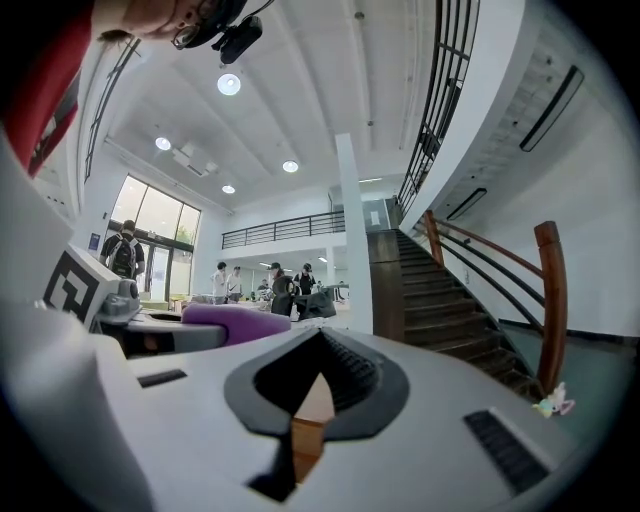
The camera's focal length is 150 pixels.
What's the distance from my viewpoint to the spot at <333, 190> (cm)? 559.8 cm
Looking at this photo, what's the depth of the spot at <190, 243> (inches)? 186.9 in
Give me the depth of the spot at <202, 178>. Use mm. 4636 mm
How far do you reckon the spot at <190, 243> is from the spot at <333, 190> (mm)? 5909 mm
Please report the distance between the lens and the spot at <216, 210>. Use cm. 574.4 cm
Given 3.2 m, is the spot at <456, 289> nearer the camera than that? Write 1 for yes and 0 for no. 1
